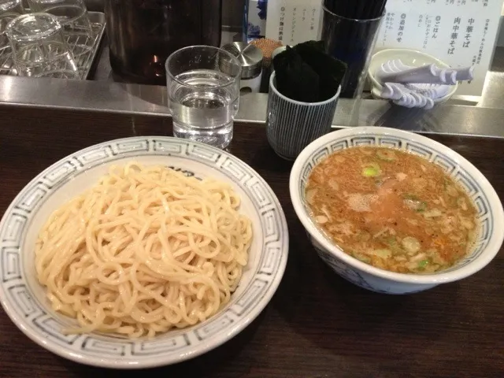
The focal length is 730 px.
What would a ruler say the white ceramic bowl at pixel (407, 61) is, lengthwise? Reply in plain English. Approximately 4.1 in.
Does the glass of water at pixel (203, 94) fit in 6.5 in of space side to side? Write 1 for yes and 0 for no. 1
Depth estimate for the white ceramic bowl at pixel (407, 61), please. Reply in plain English. Around 32.8 in.
What's the range from the camera to the metal canister at pixel (247, 64)? Reply in plain English. Estimated at 30.7 in.
